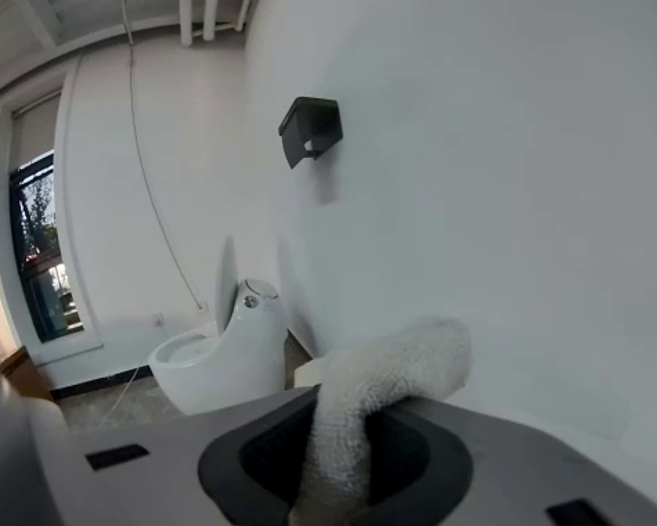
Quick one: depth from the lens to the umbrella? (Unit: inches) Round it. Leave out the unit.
Not in frame.
